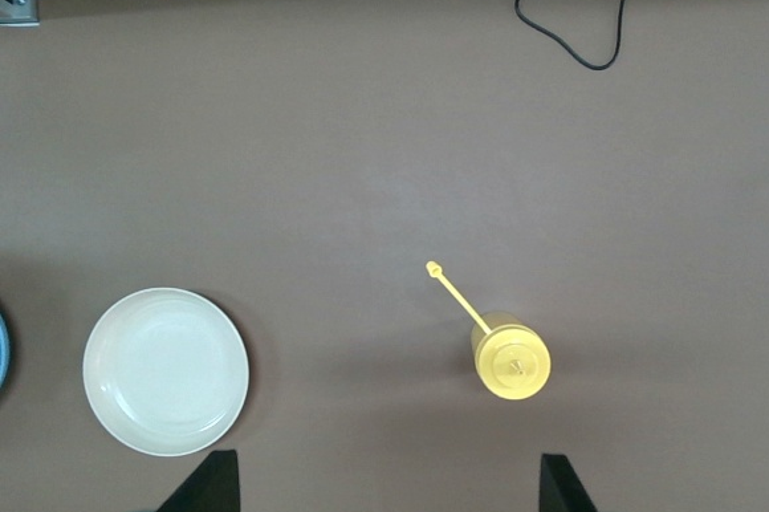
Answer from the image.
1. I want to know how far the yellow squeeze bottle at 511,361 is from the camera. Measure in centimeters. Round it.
43 centimeters.
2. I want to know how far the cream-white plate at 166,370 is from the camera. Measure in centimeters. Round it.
61 centimeters.
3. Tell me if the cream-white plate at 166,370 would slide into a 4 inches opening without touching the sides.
No.
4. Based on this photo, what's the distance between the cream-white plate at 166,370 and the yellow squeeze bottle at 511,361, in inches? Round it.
17 inches.
